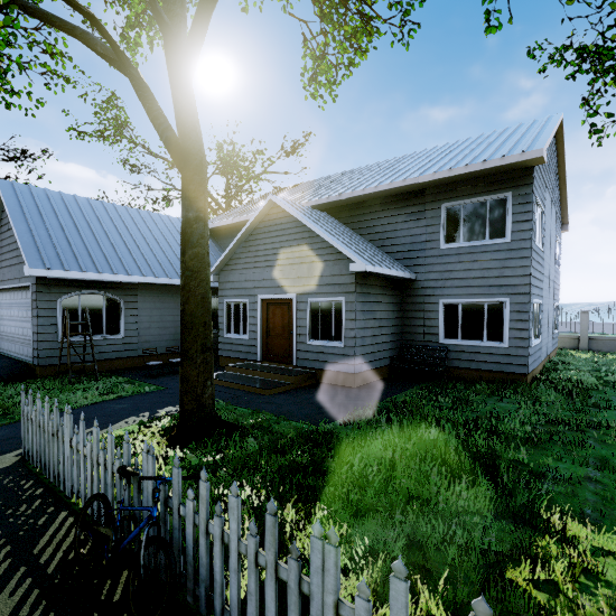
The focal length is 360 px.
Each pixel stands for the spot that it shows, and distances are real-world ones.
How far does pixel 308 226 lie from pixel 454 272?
4.73m

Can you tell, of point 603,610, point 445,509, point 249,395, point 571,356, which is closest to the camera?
point 603,610

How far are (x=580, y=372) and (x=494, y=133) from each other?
9.53 meters

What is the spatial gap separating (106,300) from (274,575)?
12.6 meters

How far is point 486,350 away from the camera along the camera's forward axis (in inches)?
410

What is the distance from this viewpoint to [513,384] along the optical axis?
31.6 feet

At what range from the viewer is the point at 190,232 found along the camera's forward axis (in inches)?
247

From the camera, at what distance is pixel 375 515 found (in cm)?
384

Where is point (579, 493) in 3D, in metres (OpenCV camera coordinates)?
(3.26, 2.23, 4.10)

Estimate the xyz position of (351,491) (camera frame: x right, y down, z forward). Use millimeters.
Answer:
(537, 2259, 4313)

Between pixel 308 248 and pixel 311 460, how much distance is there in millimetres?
7081

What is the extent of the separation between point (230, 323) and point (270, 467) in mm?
8984

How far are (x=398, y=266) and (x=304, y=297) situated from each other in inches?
124

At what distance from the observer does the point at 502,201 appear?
404 inches

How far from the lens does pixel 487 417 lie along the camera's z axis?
22.8ft

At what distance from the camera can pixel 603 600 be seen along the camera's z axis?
2480mm

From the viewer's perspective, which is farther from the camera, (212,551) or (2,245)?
(2,245)

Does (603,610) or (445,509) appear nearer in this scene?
(603,610)

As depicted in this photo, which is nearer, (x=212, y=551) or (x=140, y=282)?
(x=212, y=551)

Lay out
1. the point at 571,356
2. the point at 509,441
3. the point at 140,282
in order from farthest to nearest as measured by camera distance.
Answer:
the point at 571,356 → the point at 140,282 → the point at 509,441

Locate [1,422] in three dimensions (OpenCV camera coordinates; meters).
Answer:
(-6.24, 2.36, 7.46)

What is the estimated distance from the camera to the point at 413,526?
11.9 feet

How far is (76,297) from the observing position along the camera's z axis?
12045mm
